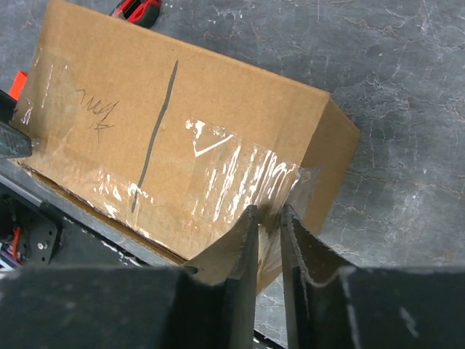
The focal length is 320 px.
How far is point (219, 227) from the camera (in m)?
0.157
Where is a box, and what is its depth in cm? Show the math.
Location: (179, 136)
Endpoints: (143, 240), (210, 52)
Span in pixels = sqrt((210 - 143)^2 + (240 - 52)^2) = 200 px
Physical span: about 10.9 cm
Depth = focal length * physical span / span in pixels = 320 * 10.9 / 200 = 17.4 cm
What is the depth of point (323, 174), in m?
0.195
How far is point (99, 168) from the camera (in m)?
0.185
